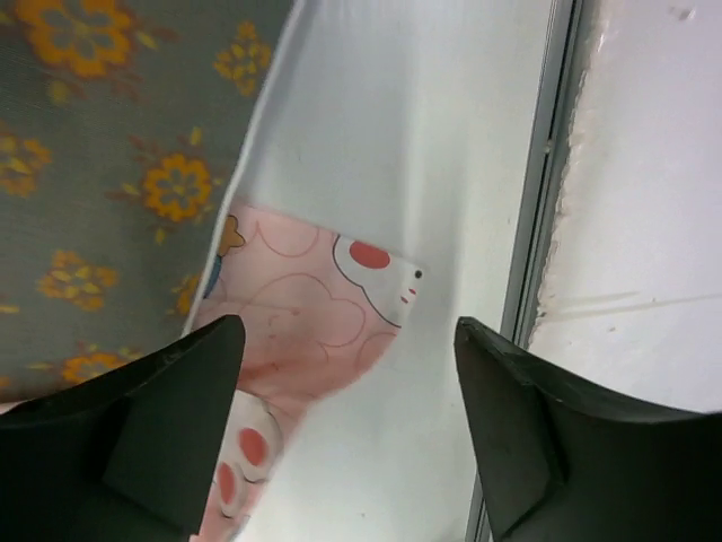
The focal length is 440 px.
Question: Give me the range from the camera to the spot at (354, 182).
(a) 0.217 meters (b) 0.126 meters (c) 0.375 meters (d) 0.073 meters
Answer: a

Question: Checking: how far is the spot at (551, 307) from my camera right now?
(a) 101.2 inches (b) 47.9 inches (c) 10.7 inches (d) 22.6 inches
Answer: c

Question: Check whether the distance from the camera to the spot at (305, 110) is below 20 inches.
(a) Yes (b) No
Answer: a

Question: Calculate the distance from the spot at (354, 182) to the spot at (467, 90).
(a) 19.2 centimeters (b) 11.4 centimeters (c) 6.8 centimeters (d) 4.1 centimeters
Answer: c

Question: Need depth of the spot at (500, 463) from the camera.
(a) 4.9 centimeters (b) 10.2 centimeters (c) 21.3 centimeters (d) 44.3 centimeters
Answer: b

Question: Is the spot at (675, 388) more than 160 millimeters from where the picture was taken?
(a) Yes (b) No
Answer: a

